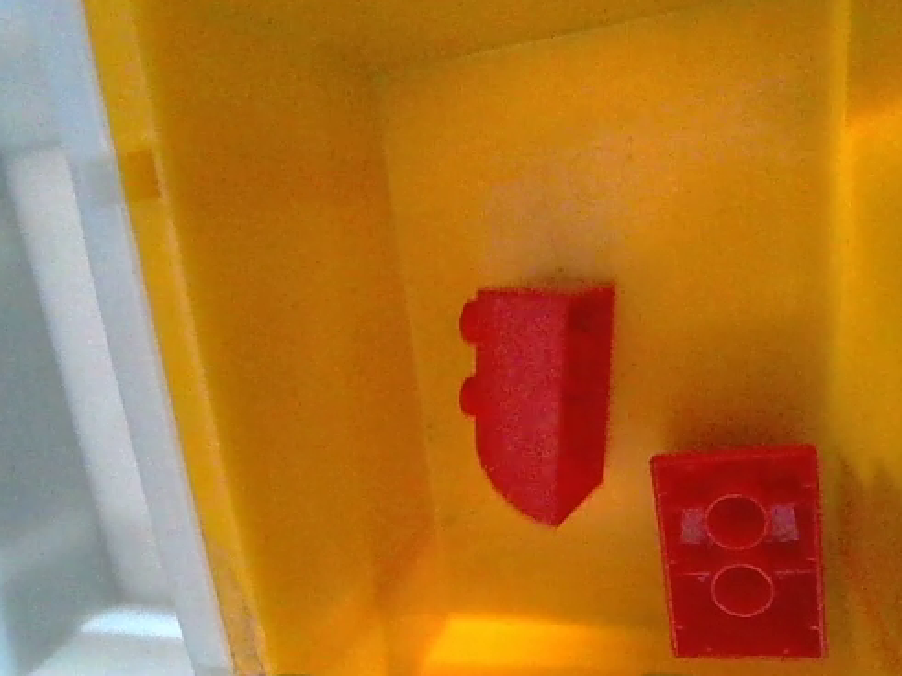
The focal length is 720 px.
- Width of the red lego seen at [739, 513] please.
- 3.0 cm
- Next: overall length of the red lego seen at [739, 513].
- 4.4 cm
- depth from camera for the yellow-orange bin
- 14.6 cm
